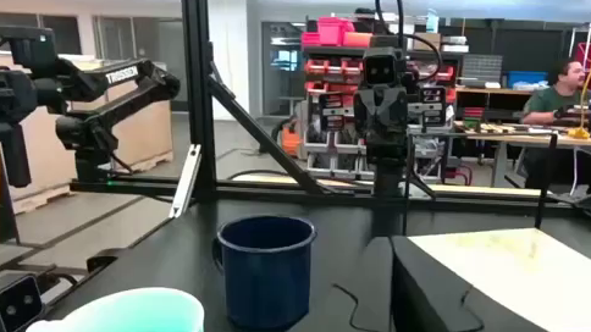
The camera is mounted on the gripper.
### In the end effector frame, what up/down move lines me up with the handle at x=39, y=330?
12.2 cm down

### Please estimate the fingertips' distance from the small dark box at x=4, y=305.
Approx. 41.3 cm

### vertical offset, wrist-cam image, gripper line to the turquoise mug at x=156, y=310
12.6 cm down

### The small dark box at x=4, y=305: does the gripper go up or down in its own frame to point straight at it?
Down

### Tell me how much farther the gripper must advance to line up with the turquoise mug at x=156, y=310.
Approx. 13.5 cm

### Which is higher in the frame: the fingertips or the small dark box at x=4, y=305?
The fingertips

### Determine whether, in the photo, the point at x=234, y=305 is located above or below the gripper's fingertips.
Below

